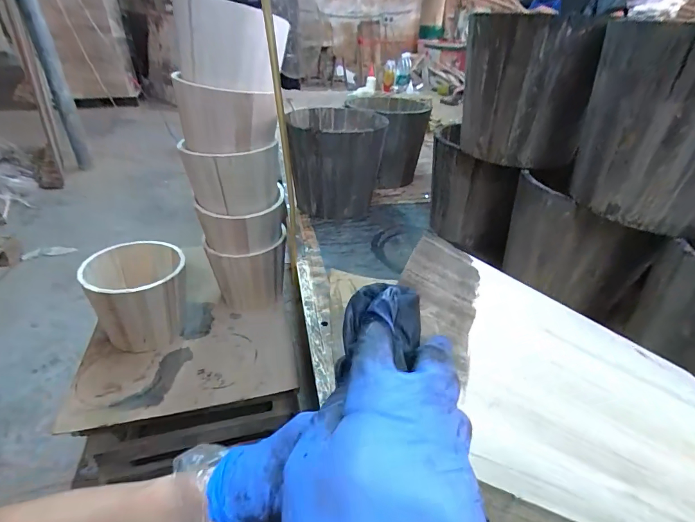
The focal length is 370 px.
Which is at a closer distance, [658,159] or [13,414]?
[658,159]

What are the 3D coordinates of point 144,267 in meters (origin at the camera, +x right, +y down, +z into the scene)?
(-0.539, 0.018, 0.978)

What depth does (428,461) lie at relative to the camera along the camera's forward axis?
0.440ft

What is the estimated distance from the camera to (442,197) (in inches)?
28.79

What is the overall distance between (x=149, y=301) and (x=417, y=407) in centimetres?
85.4

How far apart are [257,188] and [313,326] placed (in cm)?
42.1

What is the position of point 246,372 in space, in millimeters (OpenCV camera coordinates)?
(-241, 265, 877)

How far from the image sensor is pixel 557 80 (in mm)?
483

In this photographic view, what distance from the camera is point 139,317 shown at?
851 mm

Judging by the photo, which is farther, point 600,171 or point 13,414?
point 13,414

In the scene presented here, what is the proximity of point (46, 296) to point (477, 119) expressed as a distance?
74.52 inches

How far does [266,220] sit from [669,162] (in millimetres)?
733

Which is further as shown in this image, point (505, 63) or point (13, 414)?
point (13, 414)

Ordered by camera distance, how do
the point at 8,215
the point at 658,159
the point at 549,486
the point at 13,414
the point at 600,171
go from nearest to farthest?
the point at 549,486
the point at 658,159
the point at 600,171
the point at 13,414
the point at 8,215

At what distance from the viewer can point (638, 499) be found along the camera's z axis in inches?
7.44

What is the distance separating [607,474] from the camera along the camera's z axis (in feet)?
0.626

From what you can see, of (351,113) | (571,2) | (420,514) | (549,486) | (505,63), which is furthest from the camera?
(571,2)

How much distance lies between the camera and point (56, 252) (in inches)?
75.52

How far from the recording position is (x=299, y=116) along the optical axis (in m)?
0.861

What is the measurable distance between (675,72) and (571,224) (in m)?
0.199

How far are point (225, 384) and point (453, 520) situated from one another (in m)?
0.819

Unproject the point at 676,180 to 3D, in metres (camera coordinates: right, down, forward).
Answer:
(0.334, -0.082, 0.375)

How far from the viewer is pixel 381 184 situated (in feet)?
3.213
